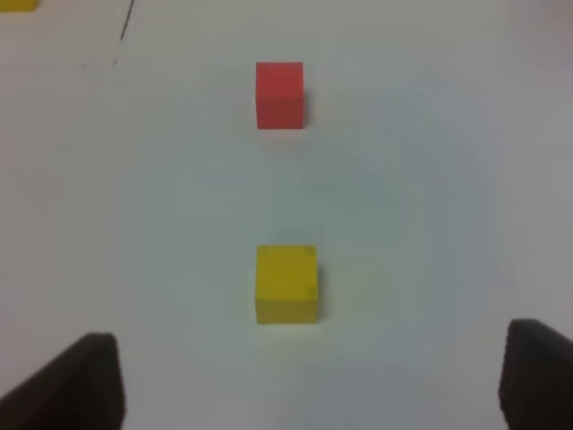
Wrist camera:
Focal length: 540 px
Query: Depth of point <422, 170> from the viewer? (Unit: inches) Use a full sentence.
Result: Along the camera's viewing axis, point <422, 170> is 17.8 in out.
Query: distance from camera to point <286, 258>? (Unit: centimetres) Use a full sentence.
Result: Measured from the camera, point <286, 258> is 35.5 cm away.
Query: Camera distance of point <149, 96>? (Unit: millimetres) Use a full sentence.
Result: Seen from the camera, point <149, 96> lies at a depth of 497 mm.
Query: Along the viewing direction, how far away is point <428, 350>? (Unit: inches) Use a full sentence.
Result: In camera coordinates, point <428, 350> has a depth of 14.2 in.
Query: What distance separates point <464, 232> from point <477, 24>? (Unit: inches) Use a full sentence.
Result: From point <464, 232> to point <477, 24> it is 10.4 in.
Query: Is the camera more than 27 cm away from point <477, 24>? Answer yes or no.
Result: yes
